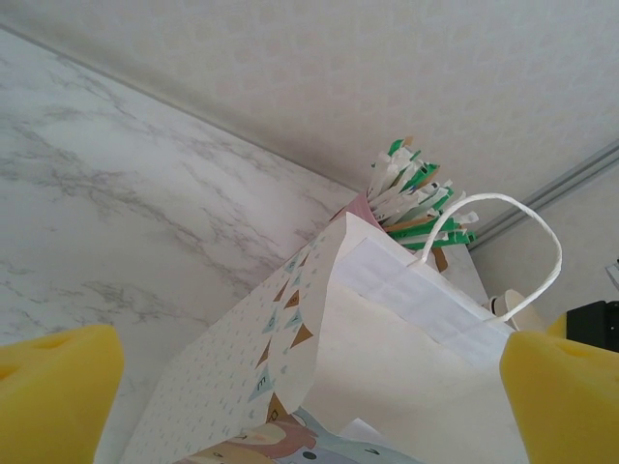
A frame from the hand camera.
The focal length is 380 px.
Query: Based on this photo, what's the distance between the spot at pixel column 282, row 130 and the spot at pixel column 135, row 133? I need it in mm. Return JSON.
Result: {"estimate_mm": 260}
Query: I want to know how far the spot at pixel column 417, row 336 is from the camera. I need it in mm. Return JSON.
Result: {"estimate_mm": 280}
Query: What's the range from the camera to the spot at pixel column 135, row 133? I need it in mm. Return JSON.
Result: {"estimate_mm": 514}
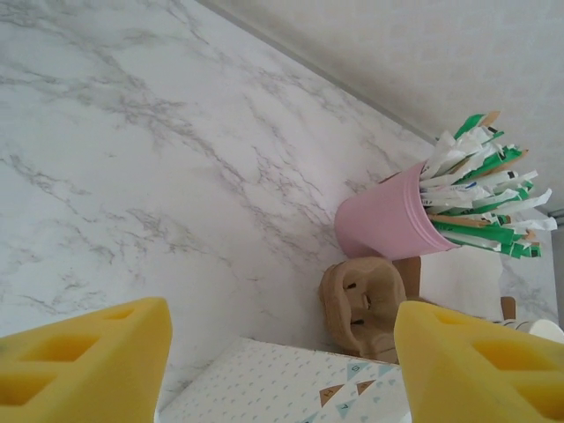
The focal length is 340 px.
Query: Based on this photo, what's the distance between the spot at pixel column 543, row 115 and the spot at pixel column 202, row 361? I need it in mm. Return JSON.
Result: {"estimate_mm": 646}
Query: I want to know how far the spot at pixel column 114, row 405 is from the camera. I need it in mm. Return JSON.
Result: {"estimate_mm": 66}
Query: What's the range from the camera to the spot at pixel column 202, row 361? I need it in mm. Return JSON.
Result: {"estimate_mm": 372}
